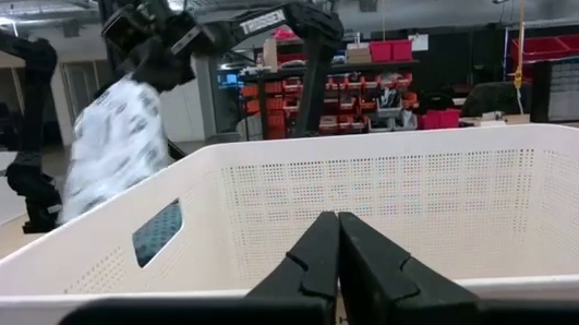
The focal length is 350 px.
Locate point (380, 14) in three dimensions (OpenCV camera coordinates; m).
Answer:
(1.211, -1.973, 4.672)

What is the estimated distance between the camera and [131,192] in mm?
223

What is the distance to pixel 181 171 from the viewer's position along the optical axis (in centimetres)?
30.1

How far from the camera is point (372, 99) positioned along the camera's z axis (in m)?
2.12

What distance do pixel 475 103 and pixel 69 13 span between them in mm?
5138

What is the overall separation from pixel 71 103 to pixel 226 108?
2.25 metres

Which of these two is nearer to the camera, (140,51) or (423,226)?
(423,226)

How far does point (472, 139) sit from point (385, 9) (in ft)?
15.97

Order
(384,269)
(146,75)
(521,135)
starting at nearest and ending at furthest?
(384,269) < (521,135) < (146,75)

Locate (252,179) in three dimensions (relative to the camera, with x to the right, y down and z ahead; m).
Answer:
(-0.041, 0.019, 0.391)

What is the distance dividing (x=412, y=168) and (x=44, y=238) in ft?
1.06

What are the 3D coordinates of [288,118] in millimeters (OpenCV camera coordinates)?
(-6, -296, 2380)

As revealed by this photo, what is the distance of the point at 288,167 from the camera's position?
387 mm

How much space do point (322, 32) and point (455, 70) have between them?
12.320ft

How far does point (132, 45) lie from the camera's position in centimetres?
50.0

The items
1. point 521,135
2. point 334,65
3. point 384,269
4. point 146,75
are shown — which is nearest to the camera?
point 384,269

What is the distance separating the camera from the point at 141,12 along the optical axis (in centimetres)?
50.4

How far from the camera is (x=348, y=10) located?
471.3 centimetres

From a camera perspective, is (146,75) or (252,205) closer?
(252,205)

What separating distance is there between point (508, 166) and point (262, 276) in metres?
0.29

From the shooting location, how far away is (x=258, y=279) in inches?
15.88

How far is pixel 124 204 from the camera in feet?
0.70

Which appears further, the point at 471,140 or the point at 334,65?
the point at 334,65
